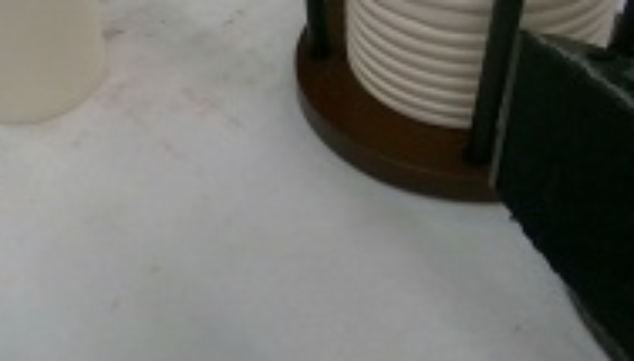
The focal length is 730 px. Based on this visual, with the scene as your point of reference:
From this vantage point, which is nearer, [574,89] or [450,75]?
[574,89]

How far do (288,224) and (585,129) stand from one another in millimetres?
126

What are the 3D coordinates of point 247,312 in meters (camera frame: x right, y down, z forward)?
(-0.019, 0.034, 0.194)

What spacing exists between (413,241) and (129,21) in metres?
0.15

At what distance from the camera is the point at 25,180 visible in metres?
0.23

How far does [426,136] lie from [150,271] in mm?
87

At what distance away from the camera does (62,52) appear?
232 millimetres

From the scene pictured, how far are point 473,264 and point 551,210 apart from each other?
0.333 feet

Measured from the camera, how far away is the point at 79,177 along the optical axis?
0.23 metres

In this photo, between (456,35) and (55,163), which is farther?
(55,163)

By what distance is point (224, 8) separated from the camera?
285mm

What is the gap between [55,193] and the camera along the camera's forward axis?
0.22m

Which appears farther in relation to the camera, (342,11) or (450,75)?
(342,11)

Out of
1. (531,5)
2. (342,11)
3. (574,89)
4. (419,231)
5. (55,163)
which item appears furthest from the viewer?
(342,11)

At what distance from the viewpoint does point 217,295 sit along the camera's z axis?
0.647 ft

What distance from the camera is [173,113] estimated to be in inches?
9.68

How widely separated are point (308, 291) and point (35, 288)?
76 millimetres

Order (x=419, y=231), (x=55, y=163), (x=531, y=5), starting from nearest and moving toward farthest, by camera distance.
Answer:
(x=531, y=5), (x=419, y=231), (x=55, y=163)

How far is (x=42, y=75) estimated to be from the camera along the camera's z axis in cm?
23.2

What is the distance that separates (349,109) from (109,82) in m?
0.09

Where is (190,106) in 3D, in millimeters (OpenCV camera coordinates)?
(-43, -25, 247)

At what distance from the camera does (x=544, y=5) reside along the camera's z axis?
19.0 cm

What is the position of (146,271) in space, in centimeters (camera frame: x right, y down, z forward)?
(-4.8, 2.5, 20.2)
